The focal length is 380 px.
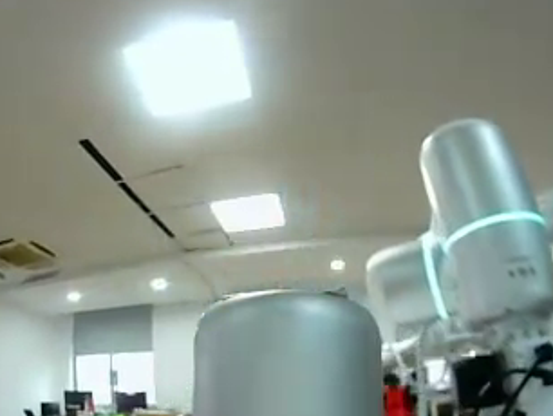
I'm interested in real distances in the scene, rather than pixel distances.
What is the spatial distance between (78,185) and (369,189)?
246.1 cm

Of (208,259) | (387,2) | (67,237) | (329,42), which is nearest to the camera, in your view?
(387,2)

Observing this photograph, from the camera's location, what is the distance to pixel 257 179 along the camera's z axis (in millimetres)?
3128

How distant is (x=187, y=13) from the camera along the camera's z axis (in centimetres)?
170.8

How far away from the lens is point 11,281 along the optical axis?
419.0cm

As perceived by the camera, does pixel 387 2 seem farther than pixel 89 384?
No

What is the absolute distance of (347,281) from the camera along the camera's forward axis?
5.23 meters

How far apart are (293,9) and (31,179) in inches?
87.80

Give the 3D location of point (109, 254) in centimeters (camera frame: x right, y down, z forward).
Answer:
(-188.1, 43.3, 401.9)

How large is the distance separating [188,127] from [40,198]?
4.850 feet

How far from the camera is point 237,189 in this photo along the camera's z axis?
3220 mm

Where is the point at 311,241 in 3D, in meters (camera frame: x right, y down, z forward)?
(0.387, 0.367, 4.207)

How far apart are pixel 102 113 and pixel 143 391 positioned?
4016 millimetres

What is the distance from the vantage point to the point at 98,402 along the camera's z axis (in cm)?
457.6

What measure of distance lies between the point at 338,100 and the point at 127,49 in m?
1.30

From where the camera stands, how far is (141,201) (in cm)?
319.0

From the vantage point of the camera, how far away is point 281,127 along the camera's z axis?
2587 mm

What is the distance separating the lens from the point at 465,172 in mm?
303

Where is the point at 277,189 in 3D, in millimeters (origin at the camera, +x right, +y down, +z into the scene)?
(7, -164, 3291)

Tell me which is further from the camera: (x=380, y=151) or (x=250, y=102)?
(x=380, y=151)

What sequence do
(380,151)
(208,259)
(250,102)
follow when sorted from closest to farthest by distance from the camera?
1. (250,102)
2. (380,151)
3. (208,259)

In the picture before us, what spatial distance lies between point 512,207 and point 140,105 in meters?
2.29

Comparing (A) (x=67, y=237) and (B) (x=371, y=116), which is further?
(A) (x=67, y=237)
